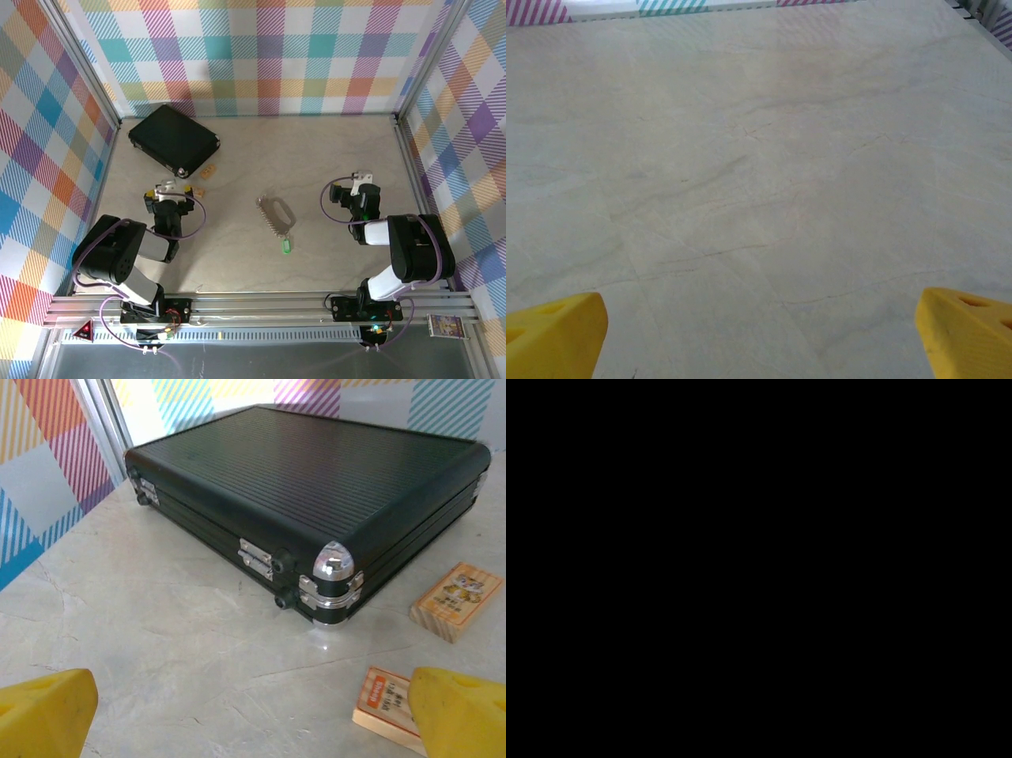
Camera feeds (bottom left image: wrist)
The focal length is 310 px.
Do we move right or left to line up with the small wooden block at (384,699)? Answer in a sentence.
To reach the small wooden block at (384,699), the hand has to go right.

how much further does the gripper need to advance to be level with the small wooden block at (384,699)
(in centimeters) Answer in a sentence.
For the fingertips to be even with the small wooden block at (384,699), the arm must advance 4.1 centimeters.

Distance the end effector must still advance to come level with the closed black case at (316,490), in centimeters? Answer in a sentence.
The remaining forward travel before the fingers are even with the closed black case at (316,490) is 15.1 centimeters.

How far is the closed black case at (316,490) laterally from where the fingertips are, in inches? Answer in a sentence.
Centering the tool tip on the closed black case at (316,490) calls for a sideways translation of 1.9 inches to the right.

